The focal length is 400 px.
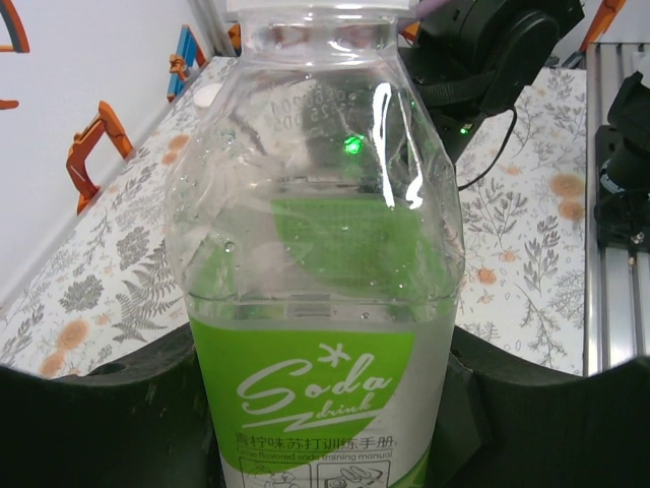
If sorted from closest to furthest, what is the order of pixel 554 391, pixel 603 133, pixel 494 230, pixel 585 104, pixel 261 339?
1. pixel 554 391
2. pixel 261 339
3. pixel 494 230
4. pixel 603 133
5. pixel 585 104

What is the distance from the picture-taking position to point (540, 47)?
0.217 meters

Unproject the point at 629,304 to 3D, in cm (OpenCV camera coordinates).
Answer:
(31.8, 6.2, 40.7)

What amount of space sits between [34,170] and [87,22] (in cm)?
25.2

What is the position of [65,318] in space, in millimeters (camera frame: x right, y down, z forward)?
(-340, 98, 525)

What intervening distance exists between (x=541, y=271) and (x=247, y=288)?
1.499ft

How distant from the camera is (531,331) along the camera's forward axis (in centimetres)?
40.9

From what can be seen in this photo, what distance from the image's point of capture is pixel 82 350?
0.492 metres

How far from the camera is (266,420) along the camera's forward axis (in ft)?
0.253

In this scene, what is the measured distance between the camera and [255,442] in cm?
8.0

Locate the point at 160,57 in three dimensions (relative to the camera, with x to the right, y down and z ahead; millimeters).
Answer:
(-315, -368, 775)

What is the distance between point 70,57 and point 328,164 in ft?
2.379

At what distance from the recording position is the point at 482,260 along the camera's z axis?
0.464 meters

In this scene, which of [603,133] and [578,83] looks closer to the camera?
[603,133]

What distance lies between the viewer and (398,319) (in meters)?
0.070

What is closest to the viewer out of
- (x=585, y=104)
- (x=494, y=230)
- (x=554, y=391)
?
(x=554, y=391)

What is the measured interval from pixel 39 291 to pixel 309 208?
0.638 meters

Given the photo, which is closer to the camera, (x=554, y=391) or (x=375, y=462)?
(x=554, y=391)

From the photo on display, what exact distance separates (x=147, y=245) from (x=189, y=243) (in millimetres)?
549

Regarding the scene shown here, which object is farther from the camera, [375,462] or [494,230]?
[494,230]

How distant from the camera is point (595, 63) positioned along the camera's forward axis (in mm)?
626

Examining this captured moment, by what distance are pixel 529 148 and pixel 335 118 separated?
1.868ft

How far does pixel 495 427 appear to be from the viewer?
2.52 inches
